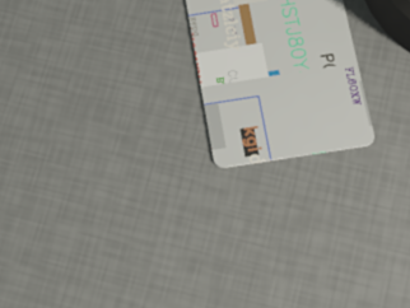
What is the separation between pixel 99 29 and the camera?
30.0 cm

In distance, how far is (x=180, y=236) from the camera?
274 millimetres

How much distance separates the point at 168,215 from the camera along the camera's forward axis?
0.907ft

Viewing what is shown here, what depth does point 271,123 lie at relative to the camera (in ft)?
0.942

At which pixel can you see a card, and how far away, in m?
(272,47), 0.297 m

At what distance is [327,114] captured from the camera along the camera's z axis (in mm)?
288

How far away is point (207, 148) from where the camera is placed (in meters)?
0.285
